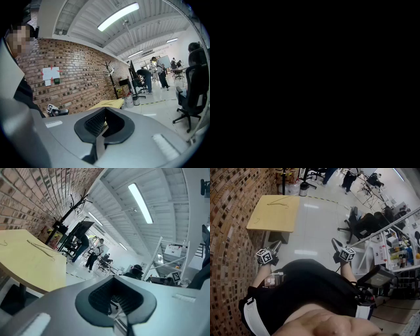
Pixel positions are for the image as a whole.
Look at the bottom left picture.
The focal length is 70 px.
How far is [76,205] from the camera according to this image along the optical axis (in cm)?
91.1

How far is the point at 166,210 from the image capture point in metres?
1.181

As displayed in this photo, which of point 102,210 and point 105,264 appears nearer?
point 102,210

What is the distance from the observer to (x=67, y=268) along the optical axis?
209.3 cm

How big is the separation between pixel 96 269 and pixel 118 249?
89.12 inches

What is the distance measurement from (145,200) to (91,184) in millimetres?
1644

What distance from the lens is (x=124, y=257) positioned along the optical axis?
488.6cm

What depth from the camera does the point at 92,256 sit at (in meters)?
3.260

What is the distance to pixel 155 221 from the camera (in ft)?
5.862

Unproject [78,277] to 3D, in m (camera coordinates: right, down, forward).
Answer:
(-0.820, 0.814, 2.052)

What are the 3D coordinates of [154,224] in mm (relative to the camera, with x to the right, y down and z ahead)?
(1811, -965, 1925)

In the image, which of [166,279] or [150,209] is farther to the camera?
[150,209]

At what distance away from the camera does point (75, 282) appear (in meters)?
1.739

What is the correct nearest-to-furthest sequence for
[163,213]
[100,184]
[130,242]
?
[163,213], [100,184], [130,242]

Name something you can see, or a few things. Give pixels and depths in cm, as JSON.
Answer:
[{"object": "black coat rack", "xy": [75, 207], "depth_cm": 91.9}]

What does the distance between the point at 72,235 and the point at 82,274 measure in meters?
1.444

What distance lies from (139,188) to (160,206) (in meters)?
0.769

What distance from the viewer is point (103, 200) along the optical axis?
248.6 cm
